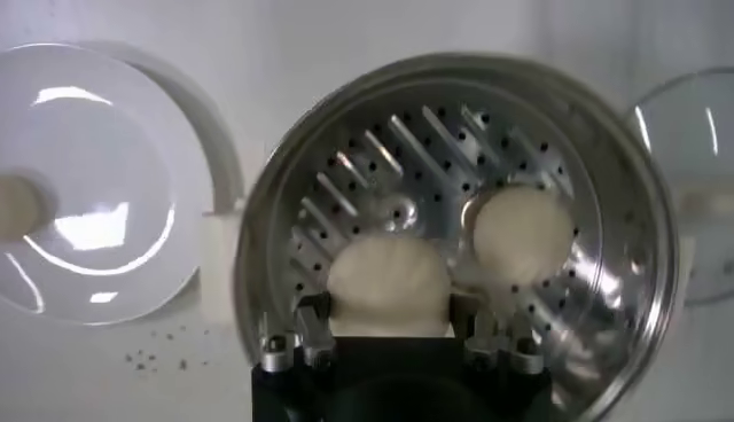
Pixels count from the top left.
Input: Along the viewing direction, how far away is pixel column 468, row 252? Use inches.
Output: about 12.4 inches
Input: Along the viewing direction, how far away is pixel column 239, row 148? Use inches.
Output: about 17.4 inches
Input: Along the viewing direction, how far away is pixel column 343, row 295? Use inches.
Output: about 8.9 inches
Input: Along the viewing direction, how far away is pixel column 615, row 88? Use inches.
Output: about 17.2 inches
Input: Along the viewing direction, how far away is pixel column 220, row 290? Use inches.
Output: about 10.4 inches
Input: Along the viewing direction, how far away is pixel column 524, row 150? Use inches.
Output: about 12.0 inches
